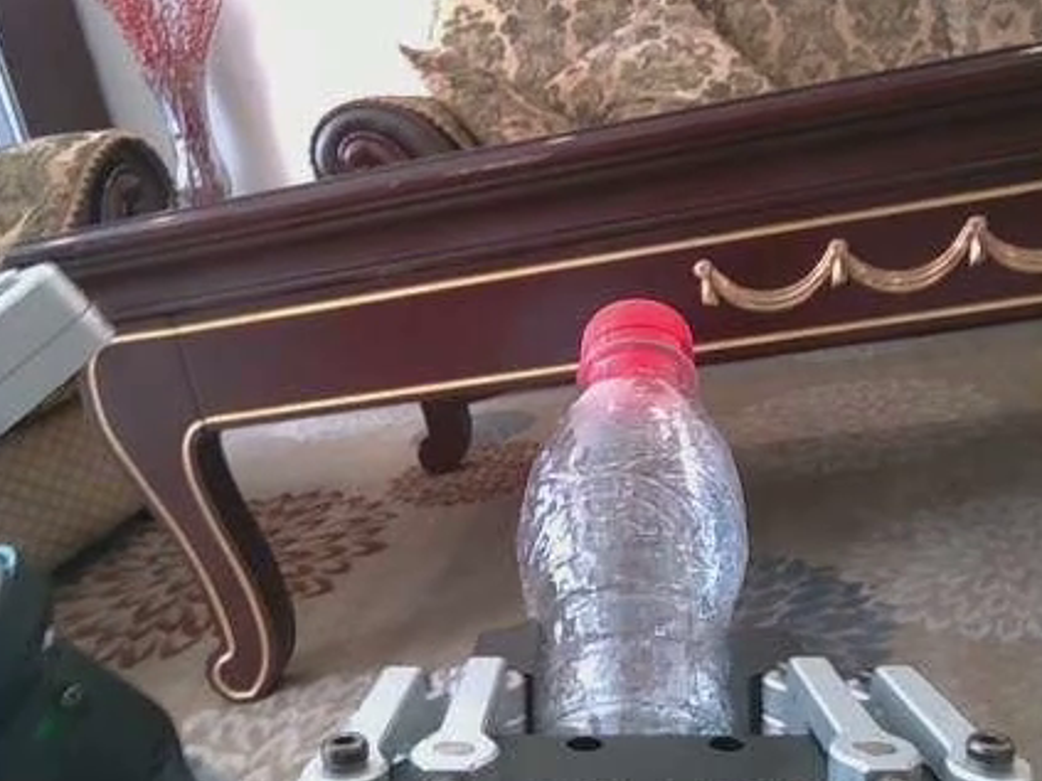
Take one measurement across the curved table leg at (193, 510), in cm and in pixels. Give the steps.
Actual size: about 39.1 cm
Edge pixels: (122, 346), (272, 689)
Size in the image = sqrt((272 - 122)^2 + (689 - 346)^2) = 374 px
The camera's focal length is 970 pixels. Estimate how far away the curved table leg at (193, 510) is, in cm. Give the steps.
Distance = focal length * actual size / size in the image = 970 * 39.1 / 374 = 101.4 cm
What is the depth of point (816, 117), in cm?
73.7
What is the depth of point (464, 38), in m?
2.46
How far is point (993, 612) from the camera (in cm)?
92.5
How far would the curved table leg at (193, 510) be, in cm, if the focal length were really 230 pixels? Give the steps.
Distance = focal length * actual size / size in the image = 230 * 39.1 / 374 = 24.0 cm
